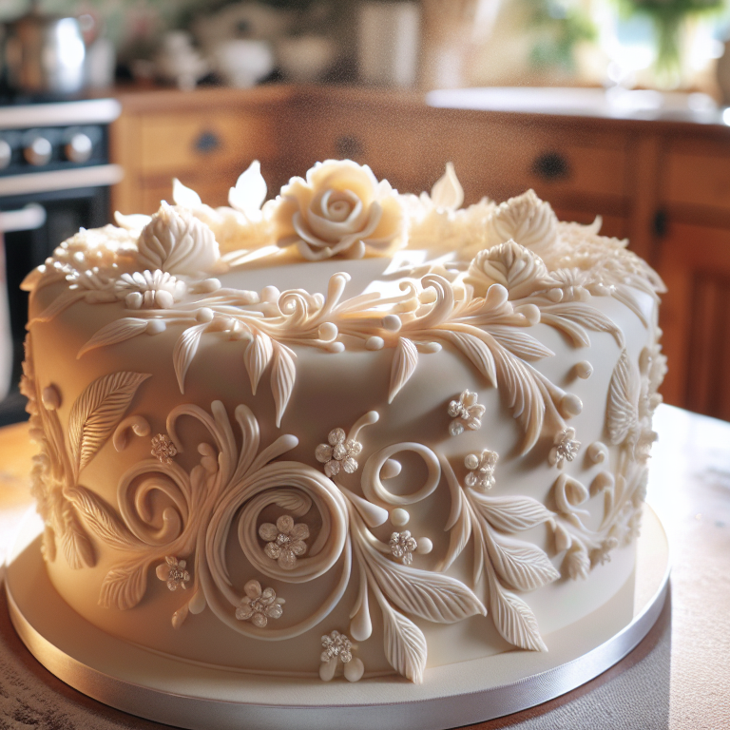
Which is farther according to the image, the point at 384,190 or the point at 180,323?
the point at 384,190

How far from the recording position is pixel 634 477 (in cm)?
99

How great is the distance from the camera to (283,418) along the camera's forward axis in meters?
0.81

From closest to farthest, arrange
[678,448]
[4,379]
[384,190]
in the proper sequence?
[384,190]
[678,448]
[4,379]

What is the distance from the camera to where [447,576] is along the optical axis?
845 mm

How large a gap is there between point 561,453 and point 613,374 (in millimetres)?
97

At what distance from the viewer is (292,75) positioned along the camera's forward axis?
3.53 metres

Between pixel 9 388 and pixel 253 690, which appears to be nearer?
pixel 253 690

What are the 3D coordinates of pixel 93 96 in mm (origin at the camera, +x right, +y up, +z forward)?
(-744, 736, 2879)

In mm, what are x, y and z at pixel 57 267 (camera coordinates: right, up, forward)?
(-291, 92, 992)

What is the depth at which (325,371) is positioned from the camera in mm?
806

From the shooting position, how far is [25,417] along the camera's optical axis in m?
2.87

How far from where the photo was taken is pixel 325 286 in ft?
3.07

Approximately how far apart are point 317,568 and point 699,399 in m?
1.91

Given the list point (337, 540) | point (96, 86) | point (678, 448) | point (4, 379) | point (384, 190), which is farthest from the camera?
point (96, 86)

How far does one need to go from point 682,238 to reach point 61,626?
1.94 meters

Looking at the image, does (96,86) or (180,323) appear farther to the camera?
(96,86)

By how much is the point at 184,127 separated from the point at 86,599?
2.36 meters

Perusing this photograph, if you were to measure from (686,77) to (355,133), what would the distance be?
103cm

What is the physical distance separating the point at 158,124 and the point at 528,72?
1258 millimetres

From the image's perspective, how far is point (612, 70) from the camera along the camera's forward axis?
11.2ft

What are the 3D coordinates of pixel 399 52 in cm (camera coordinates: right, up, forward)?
(11, 101, 340)

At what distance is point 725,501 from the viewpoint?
125 cm
